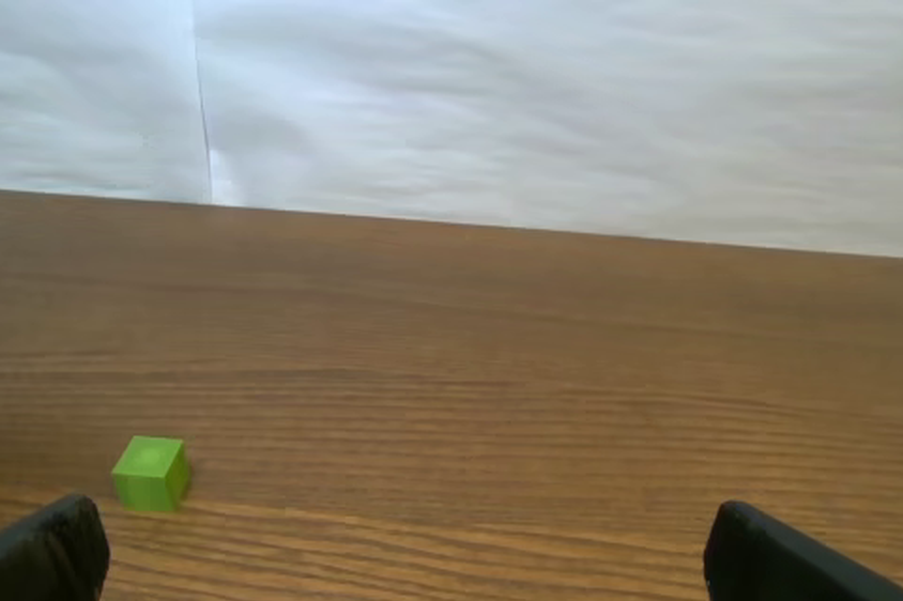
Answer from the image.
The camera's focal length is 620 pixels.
[request] Am I right that the green cube located at (153, 466) is wider than 0.9 inches? Write 1 for yes and 0 for no.
[reply] 1
[request] How far off is the green cube located at (153, 466) from whoever took this picture in inches?
[reply] 12.0 inches
